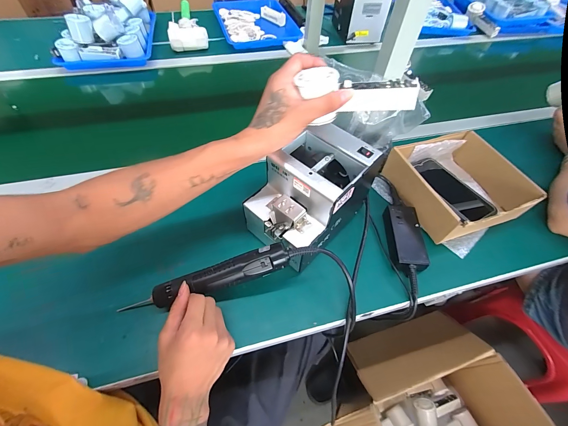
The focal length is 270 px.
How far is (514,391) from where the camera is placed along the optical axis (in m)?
0.67

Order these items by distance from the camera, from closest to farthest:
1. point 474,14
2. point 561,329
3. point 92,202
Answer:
point 92,202
point 561,329
point 474,14

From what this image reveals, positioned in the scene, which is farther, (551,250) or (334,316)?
(551,250)

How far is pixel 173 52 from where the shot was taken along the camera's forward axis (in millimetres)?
863

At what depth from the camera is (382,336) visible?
0.79 m

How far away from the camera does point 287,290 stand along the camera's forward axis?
422 mm

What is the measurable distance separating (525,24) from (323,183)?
4.375ft

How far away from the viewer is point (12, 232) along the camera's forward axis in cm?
24.8

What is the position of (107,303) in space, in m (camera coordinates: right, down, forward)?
(-0.263, 0.135, 0.404)

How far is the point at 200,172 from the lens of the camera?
1.115ft

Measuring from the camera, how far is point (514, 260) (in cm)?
47.1

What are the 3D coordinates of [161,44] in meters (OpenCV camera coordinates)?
(-0.405, -0.554, 0.891)

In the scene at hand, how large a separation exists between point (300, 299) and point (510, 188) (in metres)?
0.47

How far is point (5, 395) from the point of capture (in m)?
0.26

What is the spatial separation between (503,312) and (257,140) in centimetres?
96.8

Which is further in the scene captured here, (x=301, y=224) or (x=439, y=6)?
(x=439, y=6)

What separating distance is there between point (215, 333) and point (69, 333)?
8.70 inches

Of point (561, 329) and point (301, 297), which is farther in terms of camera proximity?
point (561, 329)

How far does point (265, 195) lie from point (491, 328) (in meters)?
1.17

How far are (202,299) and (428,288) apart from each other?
347 mm

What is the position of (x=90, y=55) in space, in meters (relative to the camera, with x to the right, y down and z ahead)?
(-0.549, -0.449, 0.768)

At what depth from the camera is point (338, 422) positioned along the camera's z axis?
2.147 ft

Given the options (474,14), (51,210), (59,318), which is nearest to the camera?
(51,210)
